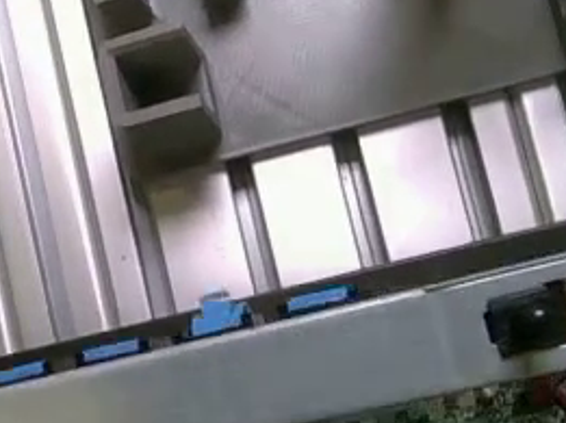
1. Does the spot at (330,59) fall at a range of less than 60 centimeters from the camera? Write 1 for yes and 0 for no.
1
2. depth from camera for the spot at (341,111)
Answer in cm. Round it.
It's roughly 31 centimeters from the lens.
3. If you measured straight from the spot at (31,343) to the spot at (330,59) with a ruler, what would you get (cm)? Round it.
I'd say 15 centimeters.
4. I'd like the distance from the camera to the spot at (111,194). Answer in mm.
320 millimeters from the camera.
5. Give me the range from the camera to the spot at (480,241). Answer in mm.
About 295 millimeters from the camera.
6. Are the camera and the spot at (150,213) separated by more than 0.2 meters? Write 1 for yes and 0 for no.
1
